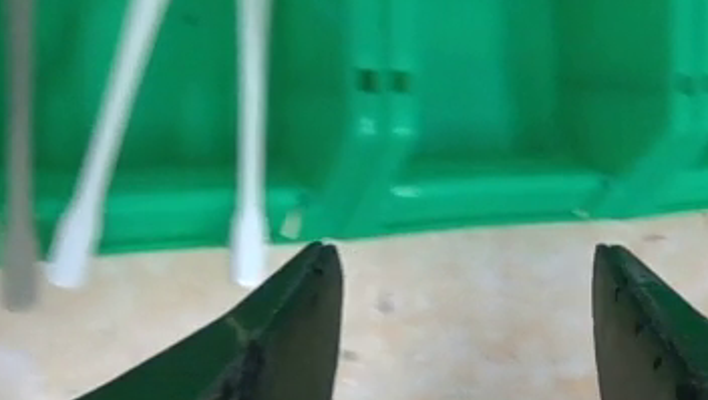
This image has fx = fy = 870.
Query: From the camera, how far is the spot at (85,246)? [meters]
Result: about 0.263 m
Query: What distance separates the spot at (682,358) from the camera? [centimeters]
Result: about 9.1 cm
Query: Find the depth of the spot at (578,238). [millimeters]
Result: about 384 mm
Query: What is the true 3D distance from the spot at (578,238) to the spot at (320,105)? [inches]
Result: about 6.3 in
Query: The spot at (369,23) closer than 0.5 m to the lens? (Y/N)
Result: Y
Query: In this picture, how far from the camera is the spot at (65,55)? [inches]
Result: about 11.8 in
